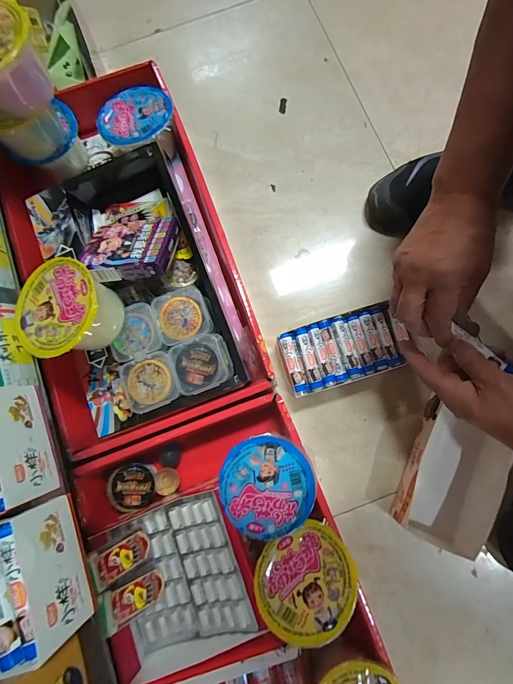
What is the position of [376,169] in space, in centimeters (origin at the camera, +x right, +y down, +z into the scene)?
(18.4, -26.3, 49.6)

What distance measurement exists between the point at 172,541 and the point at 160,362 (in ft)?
0.601

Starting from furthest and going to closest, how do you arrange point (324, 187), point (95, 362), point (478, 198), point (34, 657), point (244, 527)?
point (324, 187) → point (95, 362) → point (244, 527) → point (478, 198) → point (34, 657)

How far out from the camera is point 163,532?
0.353 metres

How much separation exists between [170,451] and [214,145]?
1.485ft

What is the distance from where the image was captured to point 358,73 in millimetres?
525

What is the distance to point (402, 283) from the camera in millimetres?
298

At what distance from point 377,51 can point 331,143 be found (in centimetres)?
19.8

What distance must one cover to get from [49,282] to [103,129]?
0.730 ft

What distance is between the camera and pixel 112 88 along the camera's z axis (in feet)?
1.467

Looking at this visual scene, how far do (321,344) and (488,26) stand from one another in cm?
30.9

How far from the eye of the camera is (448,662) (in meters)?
0.393

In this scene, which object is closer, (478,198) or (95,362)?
(478,198)

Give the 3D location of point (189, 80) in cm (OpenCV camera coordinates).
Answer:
(-10.9, -43.5, 54.7)

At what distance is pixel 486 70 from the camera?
241mm

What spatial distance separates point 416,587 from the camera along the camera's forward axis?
40.8 centimetres

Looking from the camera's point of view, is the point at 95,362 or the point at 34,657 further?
the point at 95,362

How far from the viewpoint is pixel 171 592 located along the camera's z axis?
1.138ft

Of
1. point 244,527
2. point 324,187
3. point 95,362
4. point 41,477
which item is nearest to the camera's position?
point 41,477

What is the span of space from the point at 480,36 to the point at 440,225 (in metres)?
0.137

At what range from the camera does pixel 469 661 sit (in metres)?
0.396

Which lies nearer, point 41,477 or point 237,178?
point 41,477

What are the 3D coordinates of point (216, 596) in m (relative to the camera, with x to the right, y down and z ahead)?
(-0.038, 0.246, 0.329)
